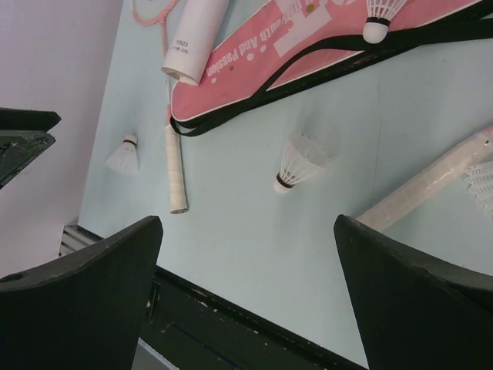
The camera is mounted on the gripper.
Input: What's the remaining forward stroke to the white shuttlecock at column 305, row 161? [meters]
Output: Around 0.158 meters forward.
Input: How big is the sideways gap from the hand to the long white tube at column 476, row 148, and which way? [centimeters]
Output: Should be 21.1 centimeters to the right.
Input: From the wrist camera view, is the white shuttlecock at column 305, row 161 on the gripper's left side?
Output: No.
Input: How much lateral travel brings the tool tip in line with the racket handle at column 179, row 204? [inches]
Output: I'd say 4.7 inches to the left.
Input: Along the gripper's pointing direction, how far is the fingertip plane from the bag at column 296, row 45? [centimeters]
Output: The bag at column 296, row 45 is 32.7 centimeters ahead.
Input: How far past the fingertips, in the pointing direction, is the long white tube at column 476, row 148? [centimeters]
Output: Looks like 12.0 centimeters.
